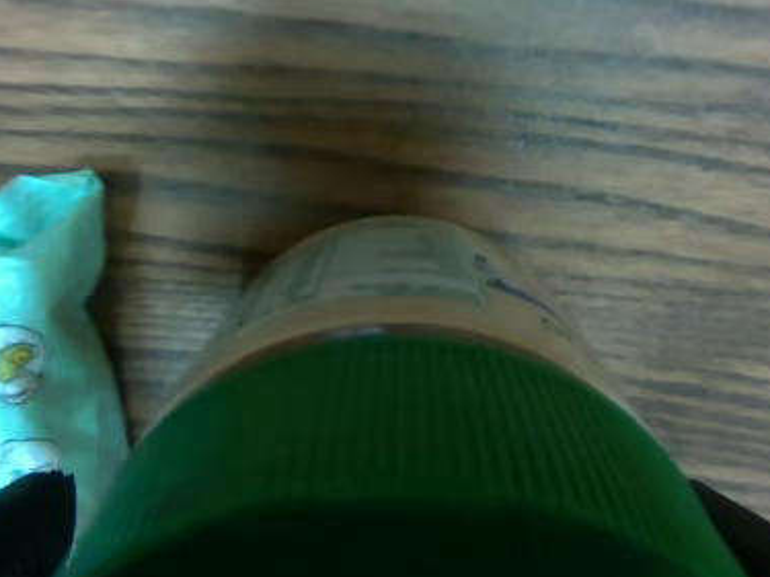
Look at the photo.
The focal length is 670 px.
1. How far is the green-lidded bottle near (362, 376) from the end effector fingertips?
approx 37 mm
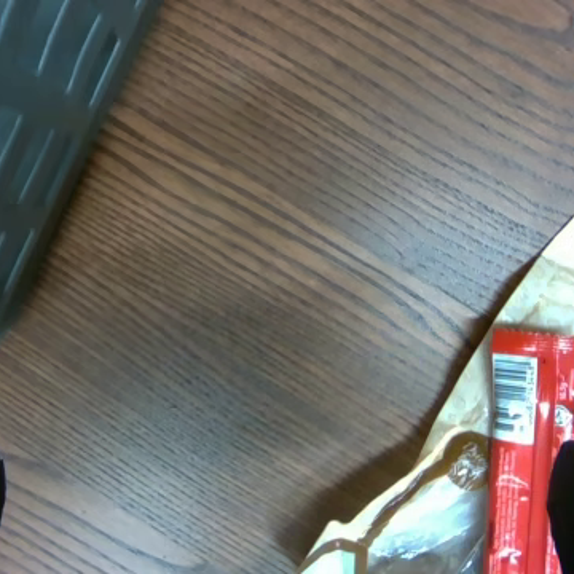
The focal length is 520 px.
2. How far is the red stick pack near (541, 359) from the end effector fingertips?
approx 142 mm
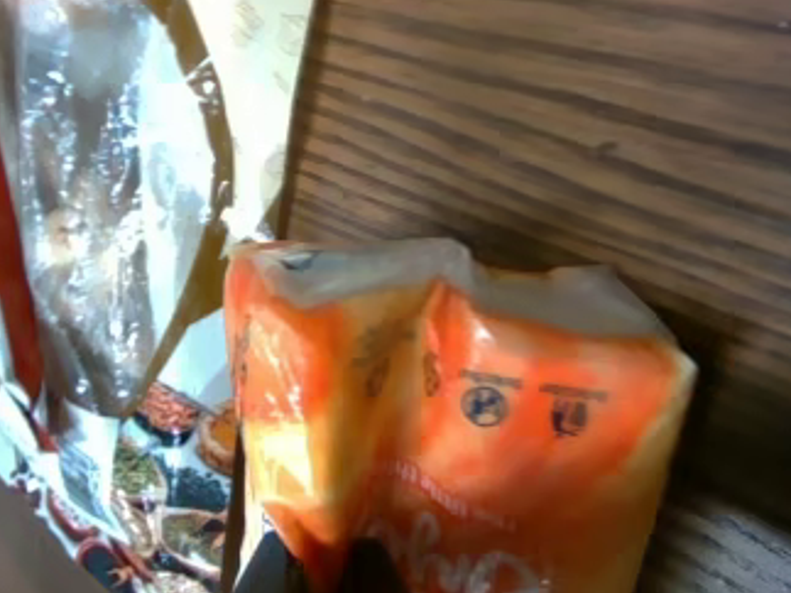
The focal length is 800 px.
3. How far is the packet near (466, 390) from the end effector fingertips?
approx 29 mm
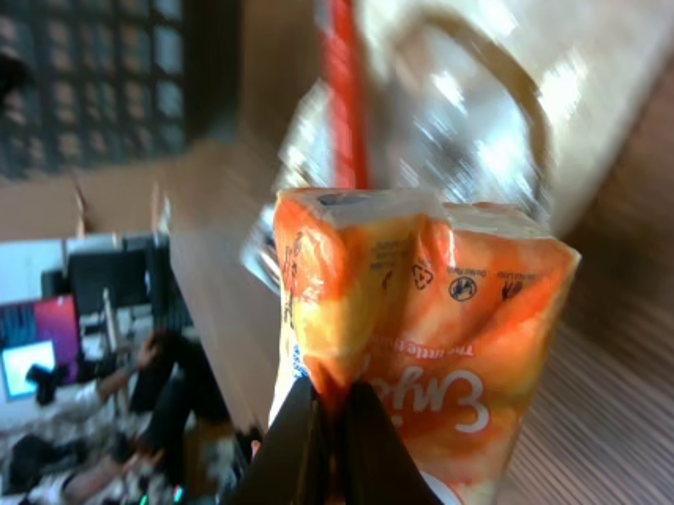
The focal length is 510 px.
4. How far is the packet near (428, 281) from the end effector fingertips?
approx 29 mm
